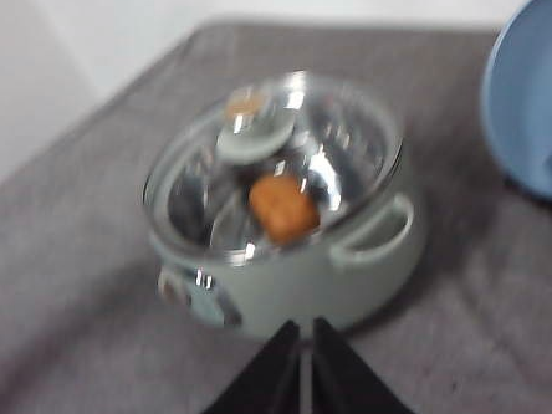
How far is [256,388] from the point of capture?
3.63 inches

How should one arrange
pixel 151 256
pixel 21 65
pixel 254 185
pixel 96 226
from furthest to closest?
pixel 21 65 > pixel 96 226 > pixel 151 256 > pixel 254 185

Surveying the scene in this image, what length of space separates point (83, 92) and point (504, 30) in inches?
56.43

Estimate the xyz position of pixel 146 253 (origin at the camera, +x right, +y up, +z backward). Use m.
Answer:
(-0.153, -0.054, -0.672)

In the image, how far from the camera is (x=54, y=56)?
61.90 inches

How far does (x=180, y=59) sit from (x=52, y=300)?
537 millimetres

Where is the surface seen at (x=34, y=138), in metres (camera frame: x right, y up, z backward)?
(-0.669, 0.190, -1.602)

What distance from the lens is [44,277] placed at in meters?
0.702

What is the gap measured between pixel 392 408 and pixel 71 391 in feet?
1.784

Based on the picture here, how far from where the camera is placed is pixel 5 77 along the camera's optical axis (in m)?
1.503

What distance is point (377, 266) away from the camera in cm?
43.5

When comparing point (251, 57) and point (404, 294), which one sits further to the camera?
point (251, 57)

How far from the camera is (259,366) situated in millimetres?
102

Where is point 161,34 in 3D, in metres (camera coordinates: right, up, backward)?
(-0.260, 0.392, -1.292)

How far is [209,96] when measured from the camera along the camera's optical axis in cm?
89.9

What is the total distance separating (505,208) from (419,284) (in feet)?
0.391

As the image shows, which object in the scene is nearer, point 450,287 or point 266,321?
point 266,321

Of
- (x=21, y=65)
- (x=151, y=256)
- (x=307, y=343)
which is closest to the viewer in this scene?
(x=307, y=343)

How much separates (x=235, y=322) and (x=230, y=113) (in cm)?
17.3

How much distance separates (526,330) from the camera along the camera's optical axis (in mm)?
446

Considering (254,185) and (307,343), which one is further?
(254,185)

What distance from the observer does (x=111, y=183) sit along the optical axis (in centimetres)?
80.6

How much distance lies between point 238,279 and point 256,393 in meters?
0.341
